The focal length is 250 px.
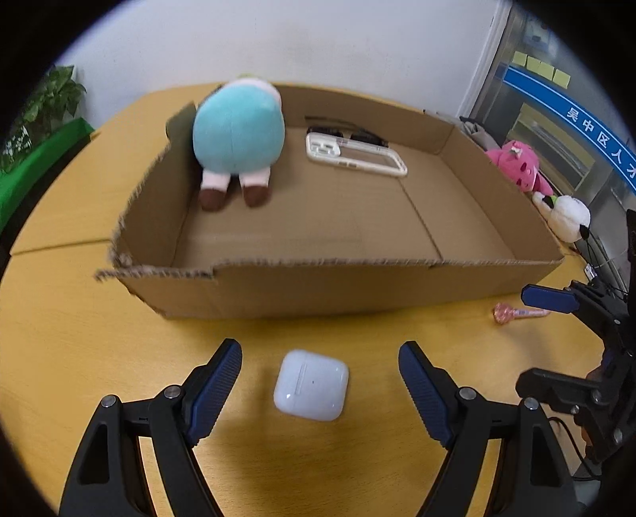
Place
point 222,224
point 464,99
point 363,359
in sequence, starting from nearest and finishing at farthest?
point 363,359
point 222,224
point 464,99

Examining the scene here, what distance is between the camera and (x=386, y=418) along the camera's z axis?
144mm

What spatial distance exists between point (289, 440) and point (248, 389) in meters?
0.043

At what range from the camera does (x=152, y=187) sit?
134 mm

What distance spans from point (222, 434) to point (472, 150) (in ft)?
1.708

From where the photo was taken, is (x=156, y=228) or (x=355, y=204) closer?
(x=156, y=228)

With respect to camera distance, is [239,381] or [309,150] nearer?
[239,381]

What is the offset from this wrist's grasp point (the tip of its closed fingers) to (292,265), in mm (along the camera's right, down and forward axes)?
(-11, -39, -30)

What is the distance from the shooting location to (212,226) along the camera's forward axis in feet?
0.665

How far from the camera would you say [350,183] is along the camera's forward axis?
28.4 centimetres

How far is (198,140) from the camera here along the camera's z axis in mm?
178

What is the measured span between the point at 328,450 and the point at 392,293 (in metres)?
0.112

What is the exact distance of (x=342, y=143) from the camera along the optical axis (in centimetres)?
34.0

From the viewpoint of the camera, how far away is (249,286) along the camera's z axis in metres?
0.114

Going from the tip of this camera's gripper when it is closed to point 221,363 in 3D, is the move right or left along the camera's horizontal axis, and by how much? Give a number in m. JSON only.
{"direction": "left", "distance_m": 0.041}

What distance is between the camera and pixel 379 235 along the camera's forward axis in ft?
0.785

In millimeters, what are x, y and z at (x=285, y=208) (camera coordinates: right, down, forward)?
(-34, -65, 234)

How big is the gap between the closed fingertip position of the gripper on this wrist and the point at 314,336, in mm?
42

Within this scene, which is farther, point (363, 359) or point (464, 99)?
point (464, 99)

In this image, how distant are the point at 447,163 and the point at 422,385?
1.573 ft

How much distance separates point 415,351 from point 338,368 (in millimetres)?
59

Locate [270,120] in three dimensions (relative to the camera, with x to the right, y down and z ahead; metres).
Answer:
(-0.045, -0.138, 0.185)

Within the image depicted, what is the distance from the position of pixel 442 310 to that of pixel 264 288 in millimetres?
169

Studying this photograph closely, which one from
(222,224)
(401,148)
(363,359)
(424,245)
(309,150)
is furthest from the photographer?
(401,148)

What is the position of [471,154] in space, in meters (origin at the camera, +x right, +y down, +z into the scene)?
(0.277, -0.219, 0.346)

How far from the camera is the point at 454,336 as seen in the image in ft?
0.633

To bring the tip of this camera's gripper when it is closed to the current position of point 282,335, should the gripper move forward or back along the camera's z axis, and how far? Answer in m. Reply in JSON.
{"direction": "forward", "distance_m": 0.037}
